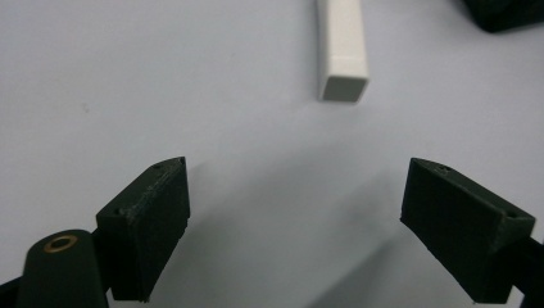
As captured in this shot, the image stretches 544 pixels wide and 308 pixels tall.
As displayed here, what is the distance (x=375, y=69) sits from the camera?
0.152 m

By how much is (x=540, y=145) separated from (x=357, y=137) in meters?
0.086

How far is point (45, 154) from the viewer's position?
125 millimetres

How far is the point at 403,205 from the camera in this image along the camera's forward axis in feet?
0.299

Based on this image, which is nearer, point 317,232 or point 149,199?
point 149,199

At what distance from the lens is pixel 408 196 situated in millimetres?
88

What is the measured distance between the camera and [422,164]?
83 millimetres

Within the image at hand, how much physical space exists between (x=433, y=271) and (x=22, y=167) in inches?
6.66

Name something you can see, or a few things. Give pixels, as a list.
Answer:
- pouch (507,13)

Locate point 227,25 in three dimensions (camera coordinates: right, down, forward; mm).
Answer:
(-27, -78, 168)

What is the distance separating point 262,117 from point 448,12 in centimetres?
14.4

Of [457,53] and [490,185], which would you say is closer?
[490,185]

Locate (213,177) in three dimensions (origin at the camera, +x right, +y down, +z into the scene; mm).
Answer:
(-25, 10, 120)

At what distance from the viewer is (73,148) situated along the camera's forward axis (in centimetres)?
12.6

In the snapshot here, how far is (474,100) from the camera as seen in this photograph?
14.2cm

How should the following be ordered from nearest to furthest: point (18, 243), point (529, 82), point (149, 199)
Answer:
point (149, 199) → point (18, 243) → point (529, 82)

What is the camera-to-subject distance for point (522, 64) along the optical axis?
155 mm
